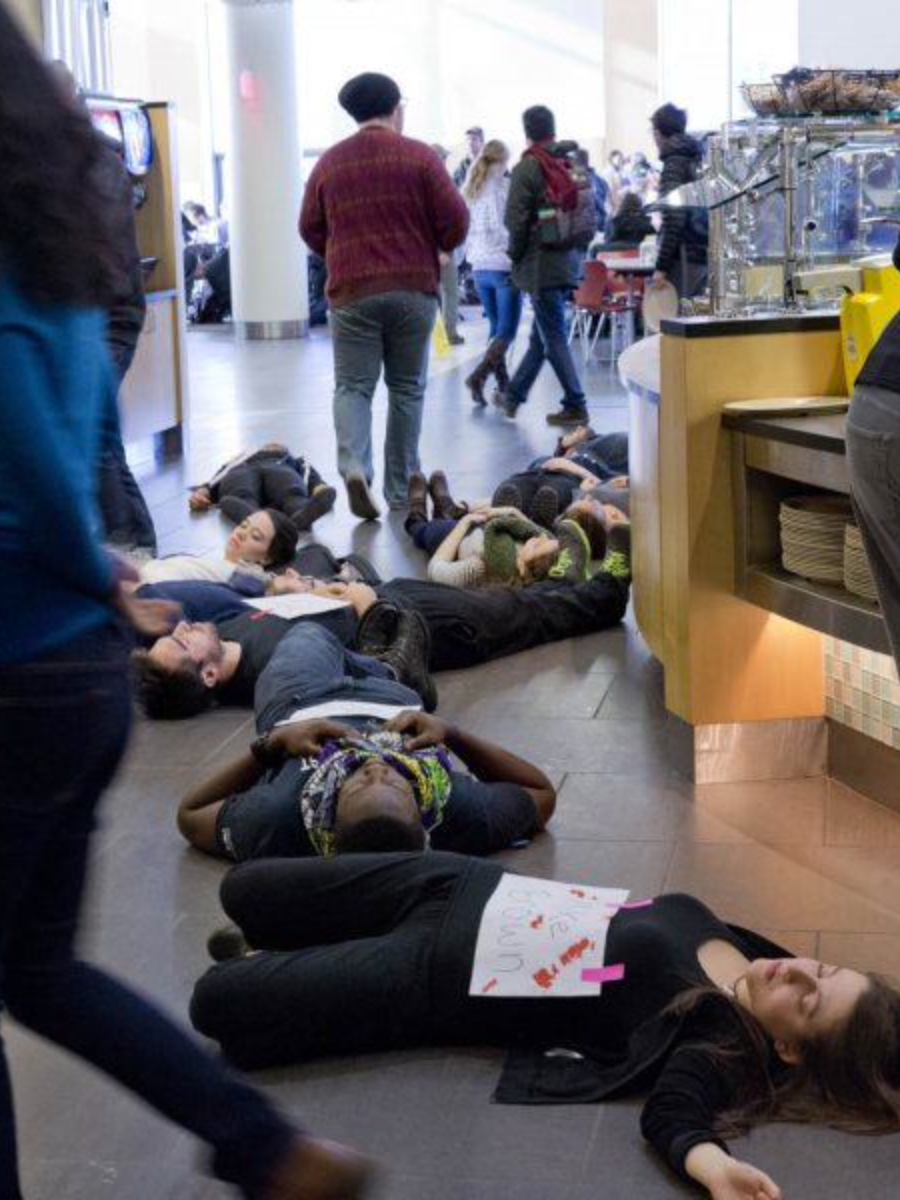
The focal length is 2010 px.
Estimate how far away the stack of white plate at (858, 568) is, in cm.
422.7
